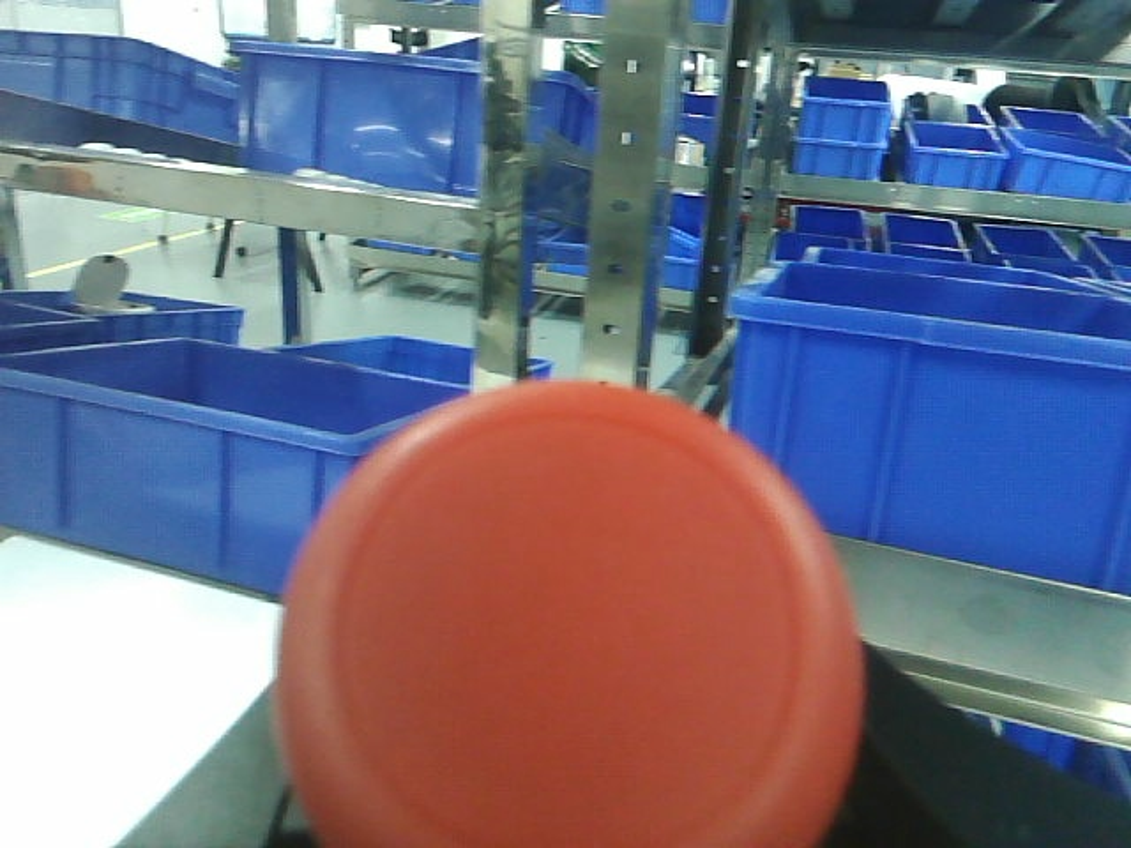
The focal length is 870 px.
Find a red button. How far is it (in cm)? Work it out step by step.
Position in the image: (576, 617)
Endpoints: (283, 614), (852, 614)
Span in the image = 852 − 283 = 569 px
True span ≈ 4.8 cm
Distance from the camera = focal length × true span ÷ span in the image = 870 × 4.8 ÷ 569 = 7.3 cm
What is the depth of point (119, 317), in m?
1.37
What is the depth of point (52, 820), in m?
0.53
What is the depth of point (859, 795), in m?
0.08
